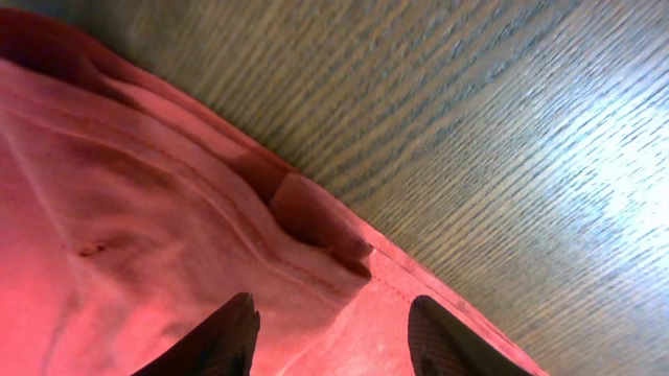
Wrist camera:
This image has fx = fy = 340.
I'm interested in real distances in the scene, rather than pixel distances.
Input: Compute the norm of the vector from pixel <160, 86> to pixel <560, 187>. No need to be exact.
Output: About 0.13 m, straight-line.
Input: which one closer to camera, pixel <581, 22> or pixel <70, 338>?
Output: Pixel <581, 22> is closer.
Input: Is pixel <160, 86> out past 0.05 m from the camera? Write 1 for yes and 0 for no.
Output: 1
